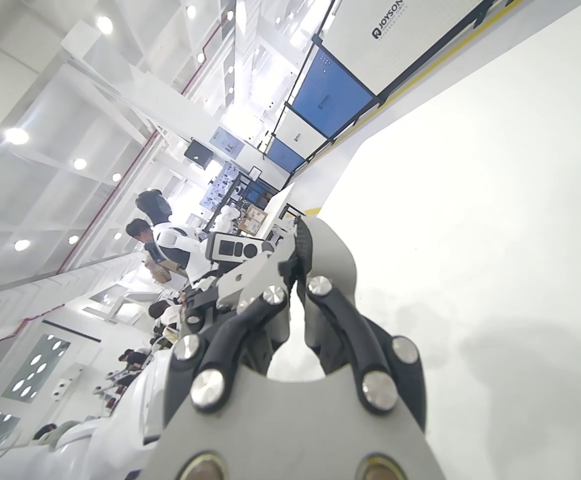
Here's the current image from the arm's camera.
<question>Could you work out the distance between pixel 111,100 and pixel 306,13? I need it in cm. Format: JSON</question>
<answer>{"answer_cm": 373.6}</answer>
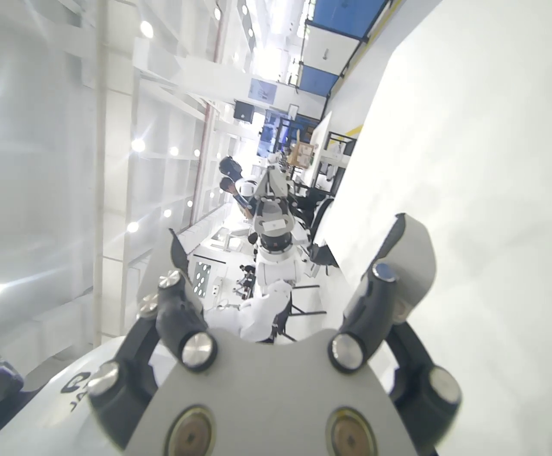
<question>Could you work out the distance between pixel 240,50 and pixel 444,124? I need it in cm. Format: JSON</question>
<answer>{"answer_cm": 583.0}</answer>
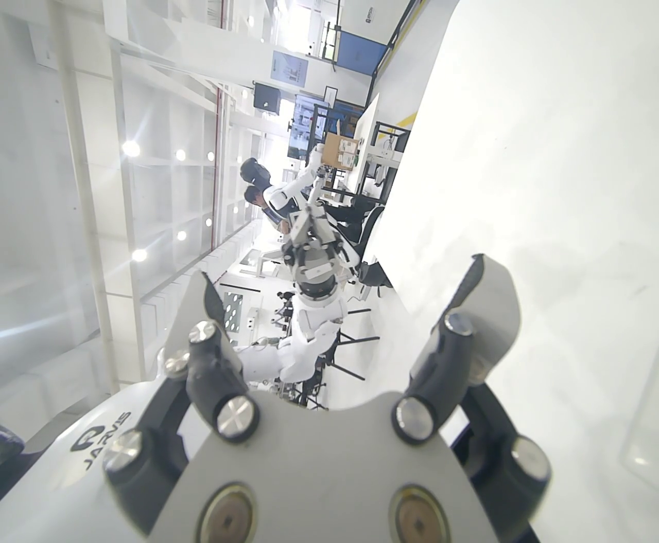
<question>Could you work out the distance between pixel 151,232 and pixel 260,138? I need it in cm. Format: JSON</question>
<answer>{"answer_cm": 277.9}</answer>
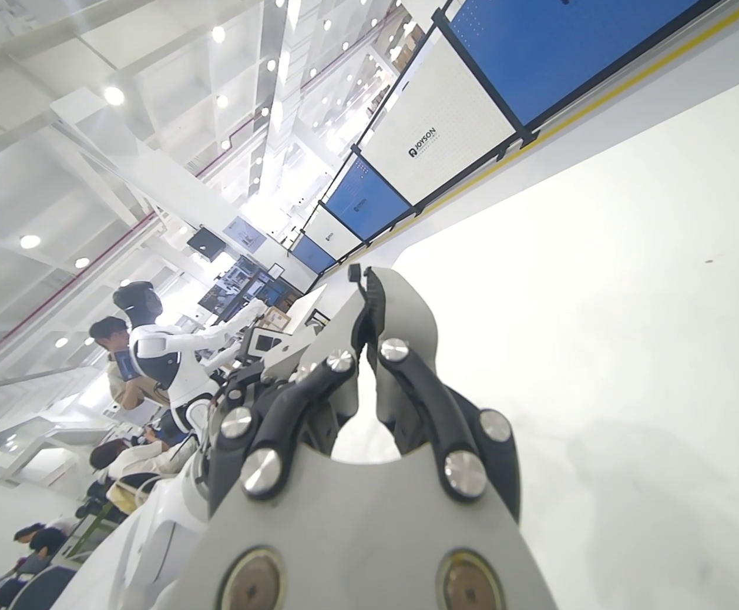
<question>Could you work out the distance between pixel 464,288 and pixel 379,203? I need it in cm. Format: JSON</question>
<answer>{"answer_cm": 315.5}</answer>
